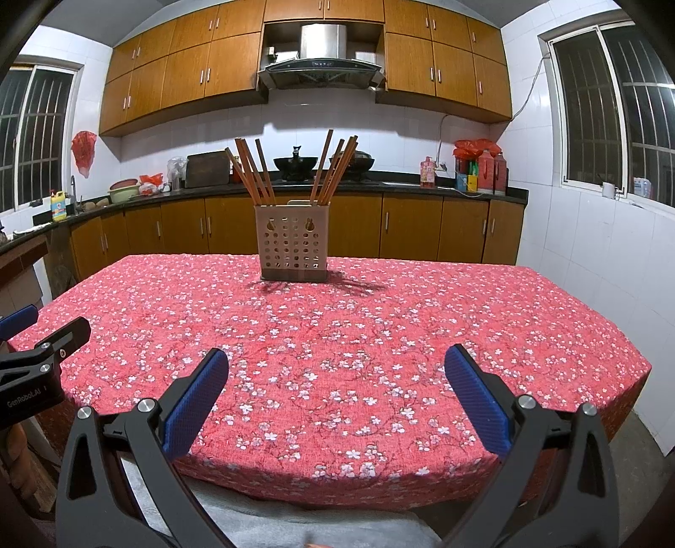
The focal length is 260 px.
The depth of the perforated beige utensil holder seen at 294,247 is 471 millimetres.
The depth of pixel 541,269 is 1472 millimetres.
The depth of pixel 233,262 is 585 millimetres.
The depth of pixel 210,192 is 1492 millimetres.
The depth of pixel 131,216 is 1480 millimetres.
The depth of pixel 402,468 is 159 millimetres.
